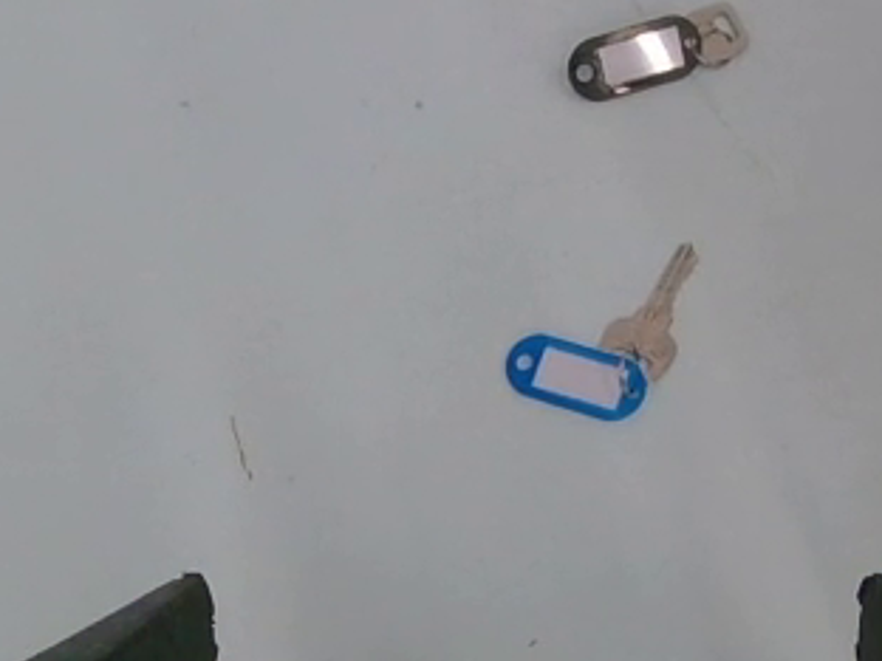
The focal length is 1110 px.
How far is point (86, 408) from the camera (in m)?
0.40
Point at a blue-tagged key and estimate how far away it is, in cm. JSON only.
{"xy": [580, 379], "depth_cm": 36.8}
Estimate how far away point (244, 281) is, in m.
0.40
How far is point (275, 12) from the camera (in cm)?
43.3
